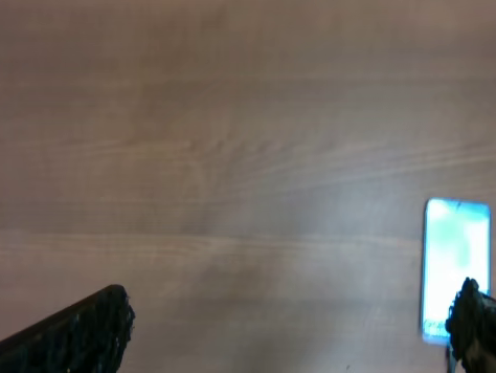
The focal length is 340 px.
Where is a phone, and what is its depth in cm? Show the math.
Position in the image: (457, 219)
Endpoints: (423, 270), (490, 273)
Apparent size = √((490 - 423)² + (273 - 270)²) = 67 px
Real size ≈ 7.6 cm
Distance = focal length × real size / apparent size = 340 × 7.6 / 67 = 38.6 cm
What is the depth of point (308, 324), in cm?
38.8
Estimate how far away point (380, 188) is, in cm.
42.3
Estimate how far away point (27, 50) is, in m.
0.477
